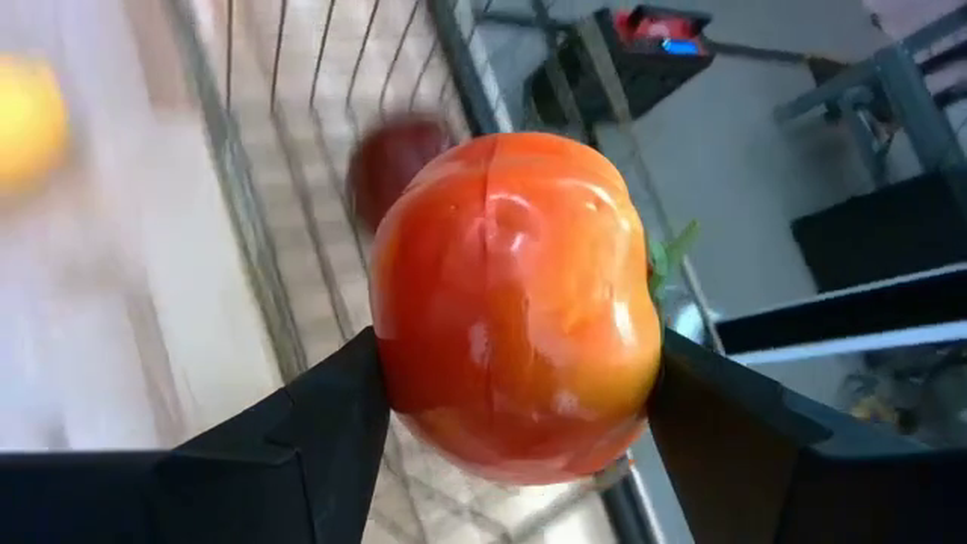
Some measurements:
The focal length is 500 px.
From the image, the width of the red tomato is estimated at 0.052m.
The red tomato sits 0.079m from the camera.
